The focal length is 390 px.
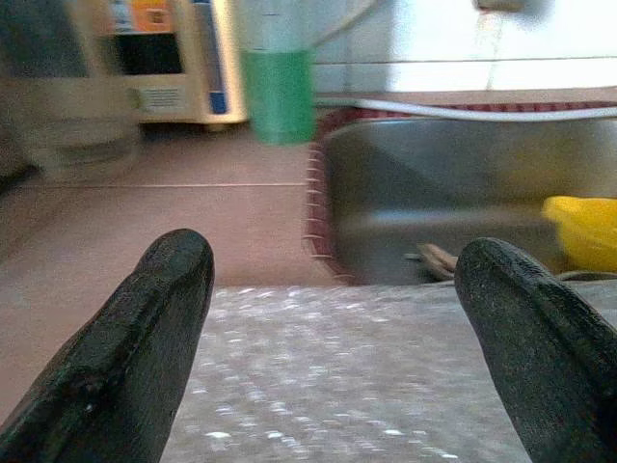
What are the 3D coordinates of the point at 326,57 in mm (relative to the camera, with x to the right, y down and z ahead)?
(20, -221, 490)

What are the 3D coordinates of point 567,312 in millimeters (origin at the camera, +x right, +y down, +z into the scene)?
(46, 14, 69)

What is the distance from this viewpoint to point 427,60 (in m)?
0.492

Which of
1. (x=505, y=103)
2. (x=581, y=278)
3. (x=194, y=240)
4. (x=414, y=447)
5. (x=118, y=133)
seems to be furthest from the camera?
(x=505, y=103)

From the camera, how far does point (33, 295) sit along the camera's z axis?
0.663ft

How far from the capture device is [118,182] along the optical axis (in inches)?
11.96

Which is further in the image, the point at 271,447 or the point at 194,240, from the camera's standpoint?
the point at 271,447

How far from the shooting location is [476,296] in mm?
96

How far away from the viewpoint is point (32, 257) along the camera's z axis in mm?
228

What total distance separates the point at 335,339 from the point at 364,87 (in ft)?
1.403

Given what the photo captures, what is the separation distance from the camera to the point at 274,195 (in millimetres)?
284

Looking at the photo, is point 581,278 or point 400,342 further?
point 581,278

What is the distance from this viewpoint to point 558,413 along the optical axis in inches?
2.60

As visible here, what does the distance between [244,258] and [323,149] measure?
196 millimetres

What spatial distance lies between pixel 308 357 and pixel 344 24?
43.4 cm

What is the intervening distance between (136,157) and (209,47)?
0.368ft

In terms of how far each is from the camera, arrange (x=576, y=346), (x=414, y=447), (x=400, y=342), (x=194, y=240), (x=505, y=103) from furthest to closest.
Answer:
(x=505, y=103)
(x=400, y=342)
(x=414, y=447)
(x=194, y=240)
(x=576, y=346)

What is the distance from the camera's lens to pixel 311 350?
0.150 metres

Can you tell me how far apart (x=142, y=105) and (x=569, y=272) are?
0.462 meters

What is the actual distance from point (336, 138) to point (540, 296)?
371 millimetres

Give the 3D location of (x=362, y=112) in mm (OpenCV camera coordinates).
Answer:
(61, -139, 449)

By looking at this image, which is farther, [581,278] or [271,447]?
[581,278]

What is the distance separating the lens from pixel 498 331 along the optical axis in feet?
0.278
